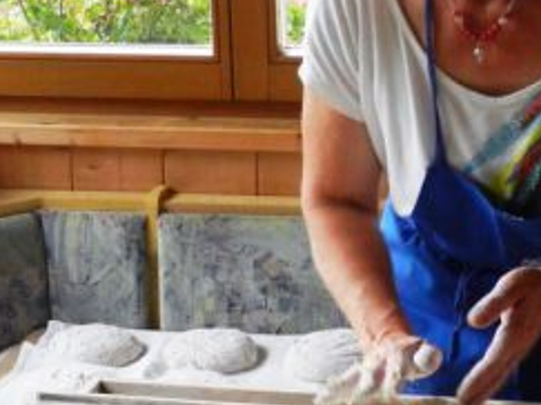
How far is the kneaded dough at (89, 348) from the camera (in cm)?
282.0
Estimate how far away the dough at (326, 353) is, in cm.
271.5
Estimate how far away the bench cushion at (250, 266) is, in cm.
295.3
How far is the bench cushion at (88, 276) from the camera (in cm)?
302.3
